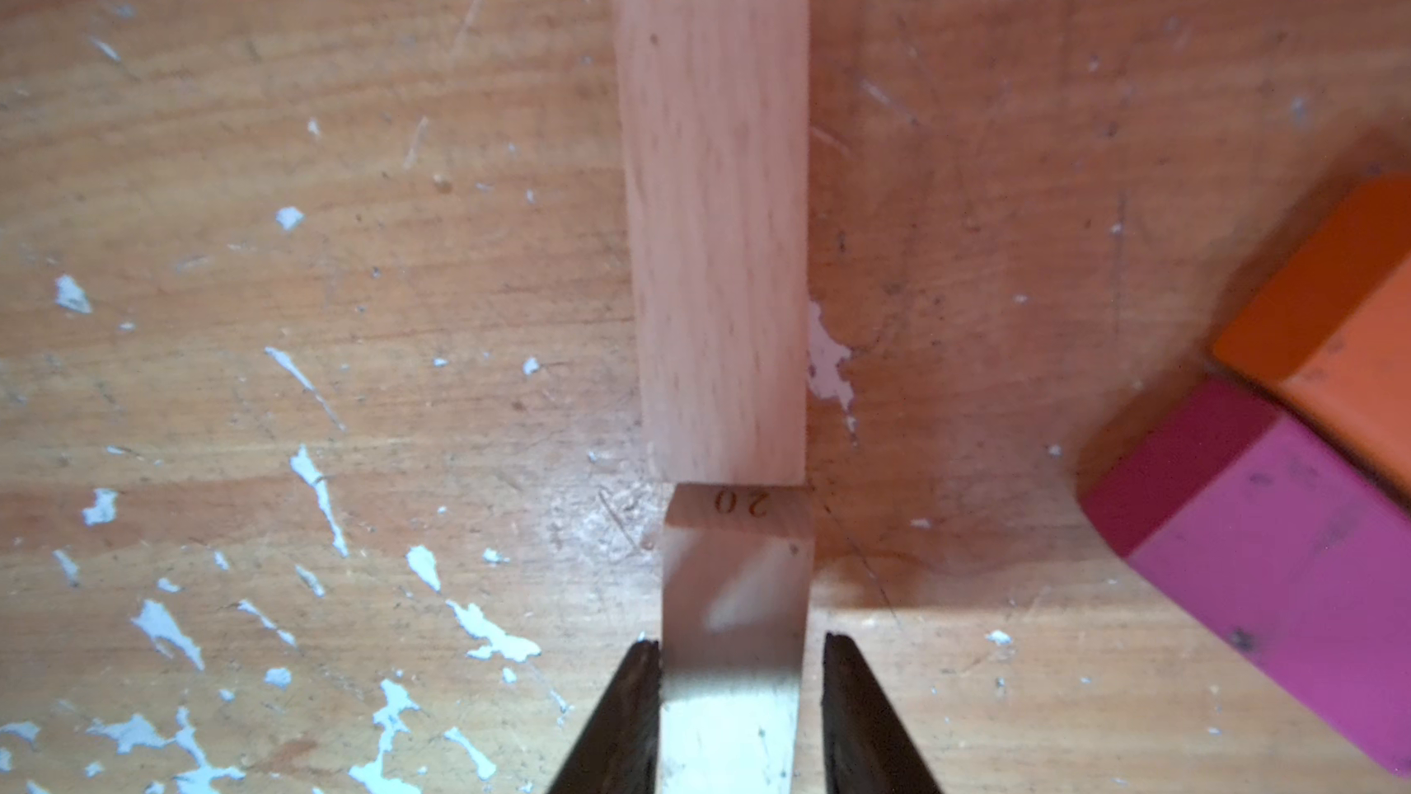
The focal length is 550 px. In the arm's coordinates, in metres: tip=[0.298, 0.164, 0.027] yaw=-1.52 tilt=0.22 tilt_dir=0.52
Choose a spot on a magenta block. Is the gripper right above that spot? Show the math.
Magenta block: pixel (1285, 553)
Going straight down, the gripper lands at: (749, 671)
Error right in the image ≈ 0.079 m
Error up in the image ≈ 0.026 m
Image right, in the arm's axes = (cos(yaw), sin(yaw)) = (cos(-1.52), sin(-1.52)) = (0.051, -0.999)
Image up, in the arm's axes = (-sin(yaw), cos(yaw)) = (0.999, 0.051)
Move = error right × image right + error up × image up = 0.079 × (0.051, -0.999) + 0.026 × (0.999, 0.051) = (0.030, -0.078) m
Target = tip + move = (0.298, 0.164) + (0.030, -0.078) = (0.328, 0.086) m
Distance to move = √(0.030² + (-0.078)²) = 0.084 m
Lined up (within 0.02 m)? 0.084 ≥ 0.02, so no
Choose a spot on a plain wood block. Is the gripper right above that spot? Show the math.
Plain wood block: pixel (736, 533)
Going straight down, the gripper lands at: (749, 671)
Error right in the image ≈ 0.000 m
Error up in the image ≈ 0.030 m
Image right, in the arm's axes = (cos(yaw), sin(yaw)) = (cos(-1.52), sin(-1.52)) = (0.051, -0.999)
Image up, in the arm's axes = (-sin(yaw), cos(yaw)) = (0.999, 0.051)
Move = error right × image right + error up × image up = 0.000 × (0.051, -0.999) + 0.030 × (0.999, 0.051) = (0.030, 0.002) m
Target = tip + move = (0.298, 0.164) + (0.030, 0.002) = (0.328, 0.166) m
Distance to move = √(0.030² + 0.002²) = 0.030 m
Lined up (within 0.02 m)? 0.030 ≥ 0.02, so no
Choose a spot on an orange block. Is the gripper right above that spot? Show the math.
Orange block: pixel (1395, 333)
Going straight down, the gripper lands at: (749, 671)
Error right in the image ≈ 0.084 m
Error up in the image ≈ 0.058 m
Image right, in the arm's axes = (cos(yaw), sin(yaw)) = (cos(-1.52), sin(-1.52)) = (0.051, -0.999)
Image up, in the arm's axes = (-sin(yaw), cos(yaw)) = (0.999, 0.051)
Move = error right × image right + error up × image up = 0.084 × (0.051, -0.999) + 0.058 × (0.999, 0.051) = (0.062, -0.081) m
Target = tip + move = (0.298, 0.164) + (0.062, -0.081) = (0.360, 0.083) m
Distance to move = √(0.062² + (-0.081)²) = 0.102 m
Lined up (within 0.02 m)? 0.102 ≥ 0.02, so no
